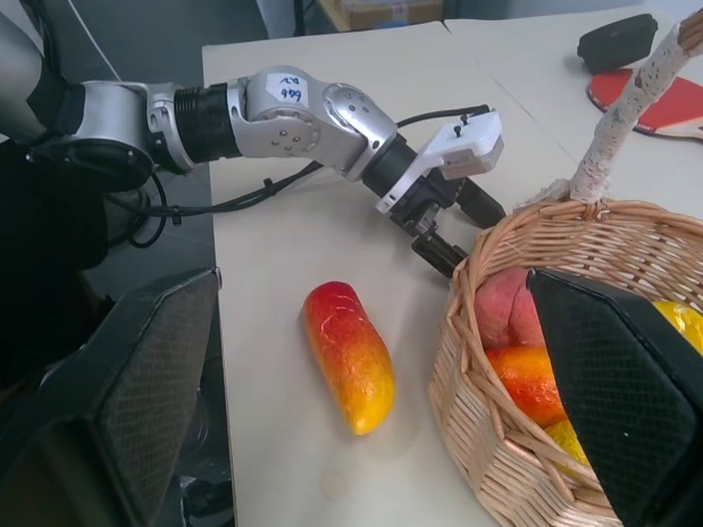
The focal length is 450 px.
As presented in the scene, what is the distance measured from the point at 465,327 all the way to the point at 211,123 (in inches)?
8.80

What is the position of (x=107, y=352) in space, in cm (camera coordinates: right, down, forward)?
(-3.4, 1.2, 6.2)

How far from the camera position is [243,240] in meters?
0.405

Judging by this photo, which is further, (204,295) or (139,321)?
(204,295)

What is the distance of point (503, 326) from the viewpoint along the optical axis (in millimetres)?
288

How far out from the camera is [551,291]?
0.093 meters

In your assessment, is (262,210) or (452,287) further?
(262,210)

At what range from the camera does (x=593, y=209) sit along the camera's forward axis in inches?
11.43

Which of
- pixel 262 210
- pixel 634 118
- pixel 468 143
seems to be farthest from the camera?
pixel 262 210

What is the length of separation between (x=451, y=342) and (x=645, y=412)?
0.187 meters

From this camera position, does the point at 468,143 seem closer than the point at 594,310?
No

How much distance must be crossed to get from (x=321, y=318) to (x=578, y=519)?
177 millimetres

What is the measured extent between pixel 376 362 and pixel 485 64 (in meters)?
0.535

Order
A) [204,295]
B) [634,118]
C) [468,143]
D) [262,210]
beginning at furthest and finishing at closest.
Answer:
1. [262,210]
2. [468,143]
3. [634,118]
4. [204,295]

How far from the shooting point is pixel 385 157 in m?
0.338

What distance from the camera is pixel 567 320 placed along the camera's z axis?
0.281 feet

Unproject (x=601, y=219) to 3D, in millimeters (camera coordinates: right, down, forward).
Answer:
(164, -29, 295)

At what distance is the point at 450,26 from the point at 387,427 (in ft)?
2.242

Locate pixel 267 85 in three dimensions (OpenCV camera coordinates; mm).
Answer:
(-58, -123, 309)

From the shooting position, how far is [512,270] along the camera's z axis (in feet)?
0.989

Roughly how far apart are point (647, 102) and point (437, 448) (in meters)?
0.229

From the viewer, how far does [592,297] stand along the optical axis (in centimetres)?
7.8

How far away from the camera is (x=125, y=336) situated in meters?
0.065
